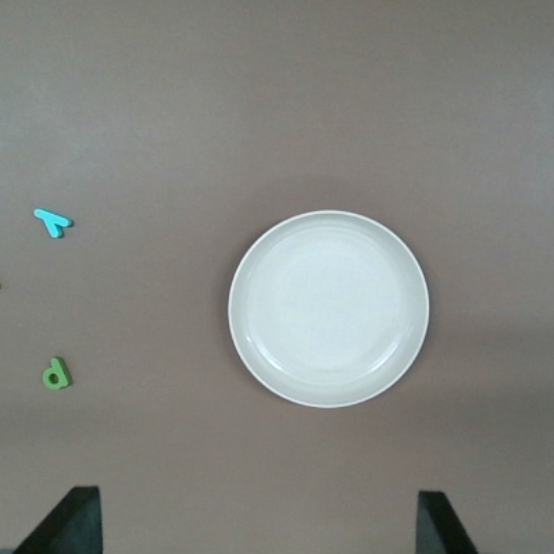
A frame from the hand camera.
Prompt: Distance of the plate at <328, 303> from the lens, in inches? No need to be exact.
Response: 22 inches

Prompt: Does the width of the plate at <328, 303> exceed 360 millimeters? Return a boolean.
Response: false

